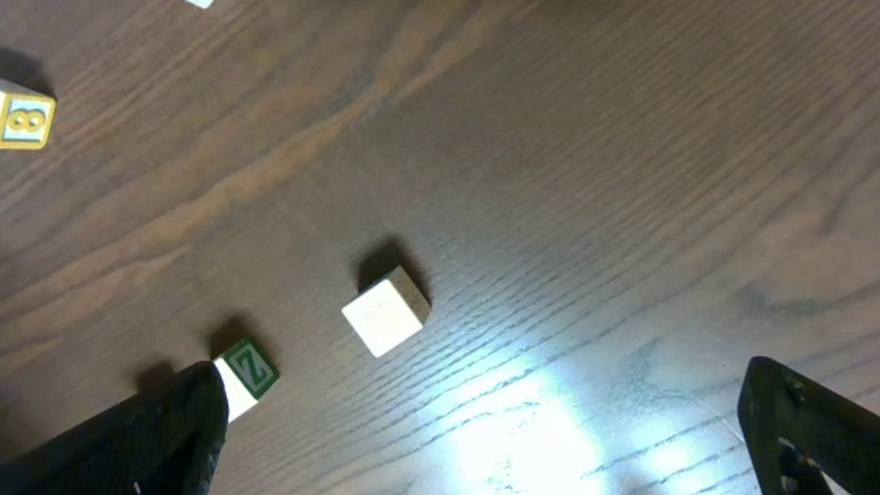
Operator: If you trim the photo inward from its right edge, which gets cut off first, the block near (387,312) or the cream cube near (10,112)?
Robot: the block
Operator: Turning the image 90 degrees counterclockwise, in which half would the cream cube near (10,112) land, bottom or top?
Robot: bottom
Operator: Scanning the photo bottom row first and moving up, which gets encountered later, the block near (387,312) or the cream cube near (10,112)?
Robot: the cream cube
